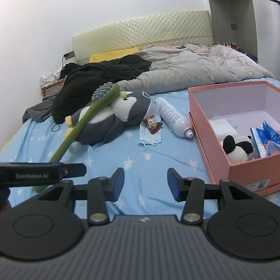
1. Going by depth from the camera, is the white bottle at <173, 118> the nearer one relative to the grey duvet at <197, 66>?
yes
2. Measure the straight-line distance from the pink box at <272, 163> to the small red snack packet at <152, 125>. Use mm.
about 373mm
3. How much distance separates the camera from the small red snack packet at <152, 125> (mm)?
about 506mm
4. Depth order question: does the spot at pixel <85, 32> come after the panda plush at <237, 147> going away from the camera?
yes
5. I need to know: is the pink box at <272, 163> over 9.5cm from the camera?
yes
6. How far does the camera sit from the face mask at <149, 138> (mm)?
about 496mm
